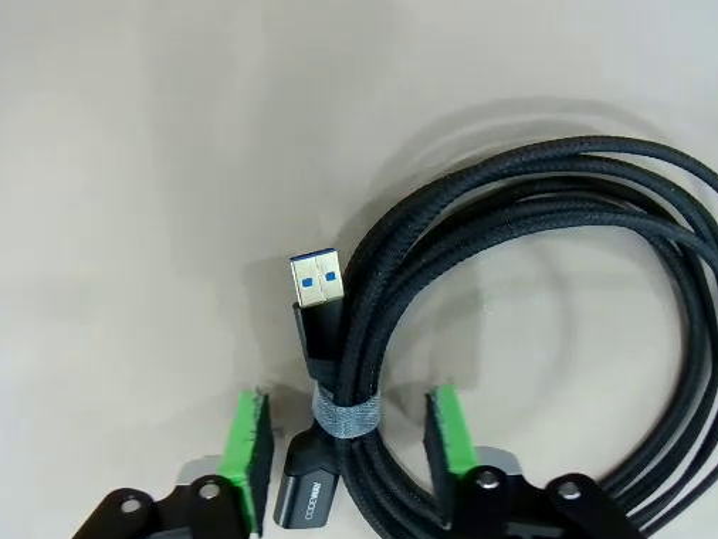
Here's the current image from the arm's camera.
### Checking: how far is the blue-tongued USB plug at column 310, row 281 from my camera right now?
12.5 cm

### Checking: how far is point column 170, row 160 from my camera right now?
13.0 cm

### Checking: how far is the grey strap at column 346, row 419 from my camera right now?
13.2 cm

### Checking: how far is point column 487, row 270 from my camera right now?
14.3 cm

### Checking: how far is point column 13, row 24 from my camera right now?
11.4 cm

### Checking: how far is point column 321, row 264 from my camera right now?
12.5 cm

